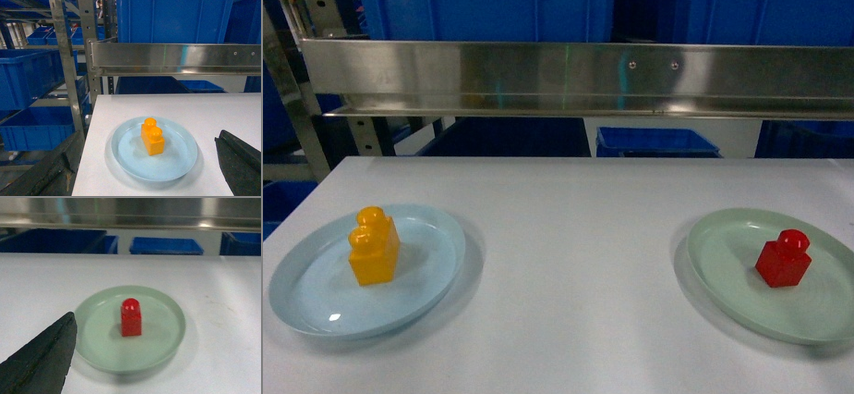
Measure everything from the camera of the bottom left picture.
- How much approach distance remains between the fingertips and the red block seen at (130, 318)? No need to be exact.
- Along the gripper's pointing direction, the red block seen at (130, 318) lies ahead of the fingertips by 7 in.
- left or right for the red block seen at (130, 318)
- With respect to the fingers, the red block seen at (130, 318) is located on the left.
